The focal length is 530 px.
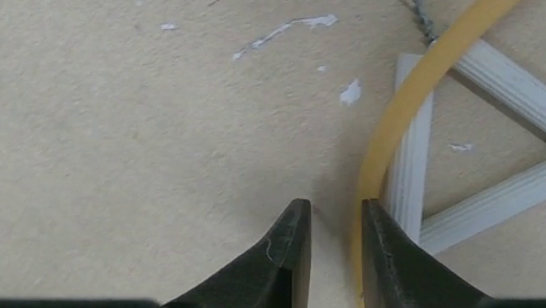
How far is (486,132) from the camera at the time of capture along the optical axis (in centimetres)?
14.9

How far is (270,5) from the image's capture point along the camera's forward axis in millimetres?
144

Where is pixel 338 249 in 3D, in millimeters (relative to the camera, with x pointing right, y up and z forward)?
(21, -30, 165)

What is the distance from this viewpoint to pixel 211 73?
0.151 metres

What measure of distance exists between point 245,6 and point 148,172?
5.7 centimetres

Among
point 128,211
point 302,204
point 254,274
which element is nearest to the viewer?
point 254,274

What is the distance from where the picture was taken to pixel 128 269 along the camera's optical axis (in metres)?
0.174

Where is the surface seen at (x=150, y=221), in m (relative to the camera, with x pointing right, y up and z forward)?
(-0.037, -0.021, 0.168)

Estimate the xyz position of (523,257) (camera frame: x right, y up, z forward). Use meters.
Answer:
(0.081, -0.034, 0.161)

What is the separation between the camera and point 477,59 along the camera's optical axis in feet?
0.459

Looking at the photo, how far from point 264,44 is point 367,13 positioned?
30 millimetres

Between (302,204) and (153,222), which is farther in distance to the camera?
(153,222)

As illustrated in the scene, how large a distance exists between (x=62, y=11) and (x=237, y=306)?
0.108 meters

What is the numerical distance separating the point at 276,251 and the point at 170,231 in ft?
0.236

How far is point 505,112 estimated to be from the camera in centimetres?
14.7

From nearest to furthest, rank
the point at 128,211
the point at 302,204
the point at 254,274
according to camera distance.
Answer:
the point at 254,274 → the point at 302,204 → the point at 128,211

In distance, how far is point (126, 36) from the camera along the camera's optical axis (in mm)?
150

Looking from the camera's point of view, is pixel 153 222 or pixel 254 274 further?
pixel 153 222

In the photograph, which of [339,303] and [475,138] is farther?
[339,303]

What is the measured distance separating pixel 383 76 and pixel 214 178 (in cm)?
5.8

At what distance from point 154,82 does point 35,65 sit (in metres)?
0.033

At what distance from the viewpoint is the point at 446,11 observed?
0.140 metres

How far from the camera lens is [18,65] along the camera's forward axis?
0.156 m
